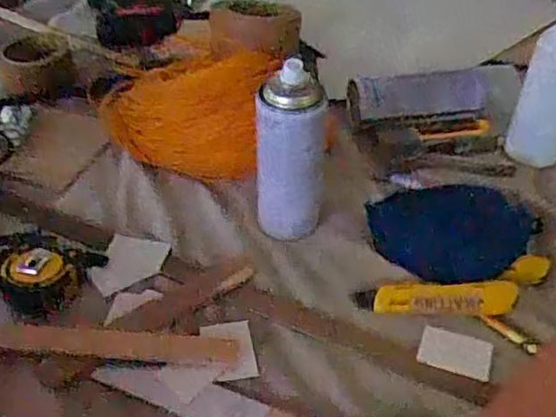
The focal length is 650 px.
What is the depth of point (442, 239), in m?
0.678
